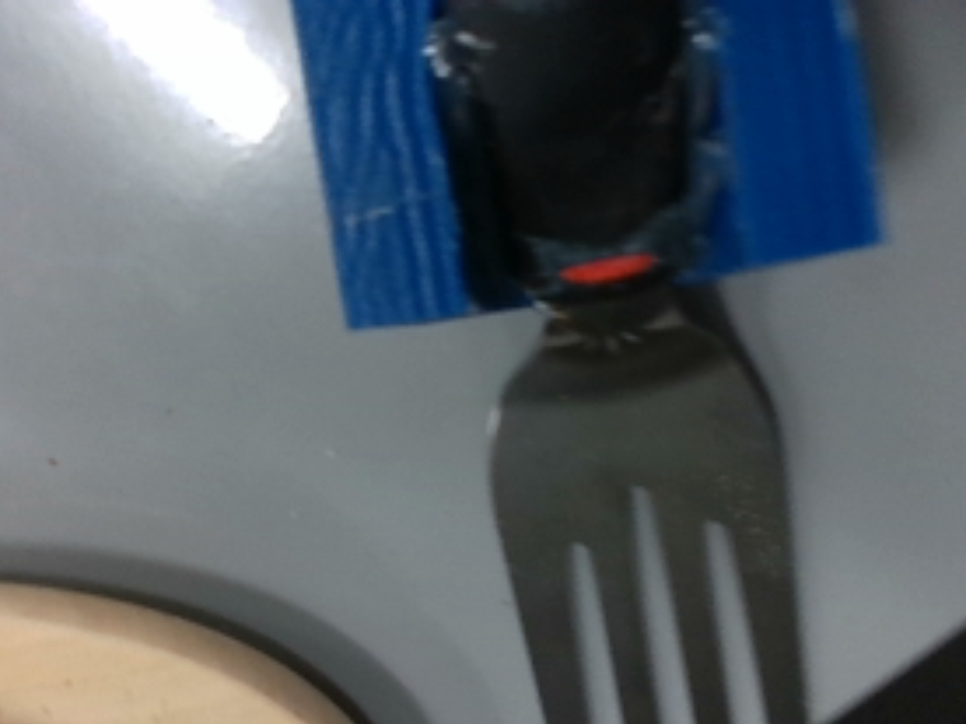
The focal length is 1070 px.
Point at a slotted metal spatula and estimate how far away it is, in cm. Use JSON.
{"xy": [642, 491], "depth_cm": 15.9}
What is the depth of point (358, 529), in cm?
16.5
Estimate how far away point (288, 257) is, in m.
0.149
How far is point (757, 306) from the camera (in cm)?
15.1
